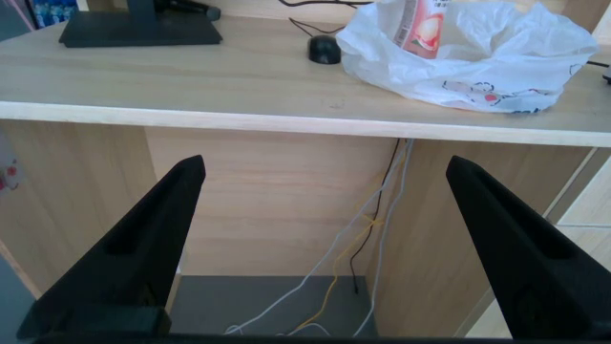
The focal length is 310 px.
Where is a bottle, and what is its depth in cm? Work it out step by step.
Location: (418, 32)
Endpoints: (400, 20), (440, 30)
Apparent span = sqrt((440 - 400)^2 + (30 - 20)^2) = 41 px
Actual span: about 5.6 cm
Depth = focal length * actual span / apparent span = 310 * 5.6 / 41 = 42.3 cm
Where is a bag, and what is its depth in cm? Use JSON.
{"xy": [489, 68], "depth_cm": 34.4}
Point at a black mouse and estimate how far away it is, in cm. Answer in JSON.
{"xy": [323, 48], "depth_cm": 48.0}
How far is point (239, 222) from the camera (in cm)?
107.3
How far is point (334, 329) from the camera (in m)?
1.12
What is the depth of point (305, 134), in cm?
87.2
